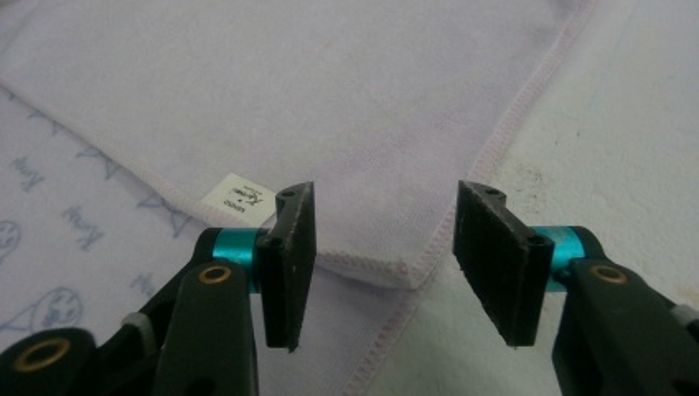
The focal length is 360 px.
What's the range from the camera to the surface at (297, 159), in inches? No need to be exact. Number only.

6

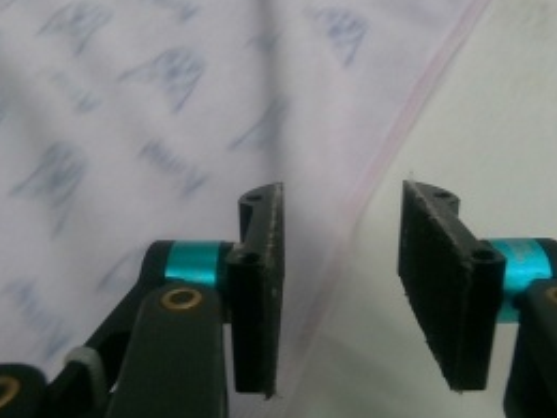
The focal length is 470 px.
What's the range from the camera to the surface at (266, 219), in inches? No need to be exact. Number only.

3

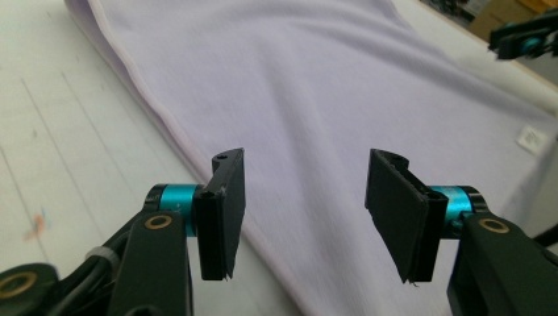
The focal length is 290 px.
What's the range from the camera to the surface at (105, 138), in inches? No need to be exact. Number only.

6

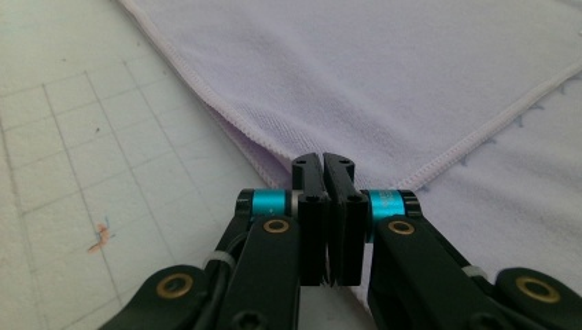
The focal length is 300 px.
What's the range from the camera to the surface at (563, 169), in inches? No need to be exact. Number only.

6

